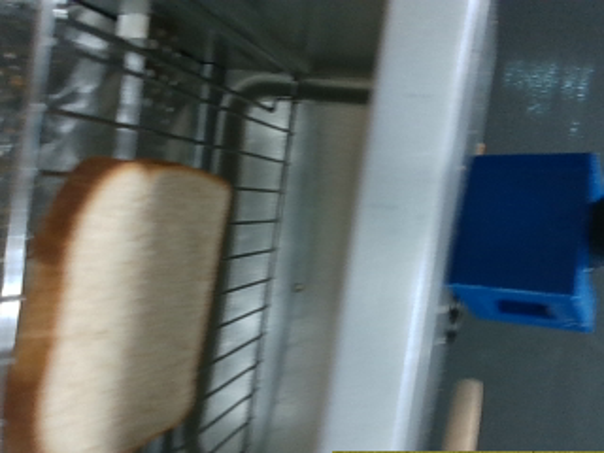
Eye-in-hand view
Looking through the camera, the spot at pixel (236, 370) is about 39.9 centimetres away.
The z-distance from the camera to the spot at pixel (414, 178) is 15.4 centimetres.
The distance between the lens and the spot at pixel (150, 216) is 19.6 centimetres.
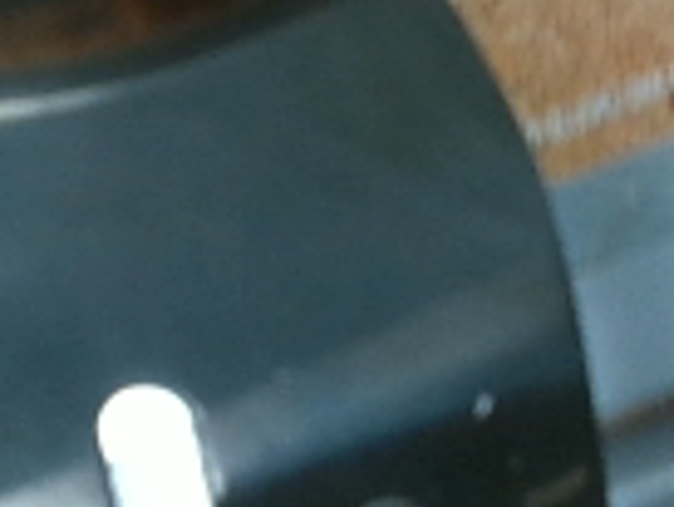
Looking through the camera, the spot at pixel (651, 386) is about 15.2 centimetres away.
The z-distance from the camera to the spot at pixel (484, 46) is 21.6 centimetres.
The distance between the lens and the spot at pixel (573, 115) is 21.8 centimetres.
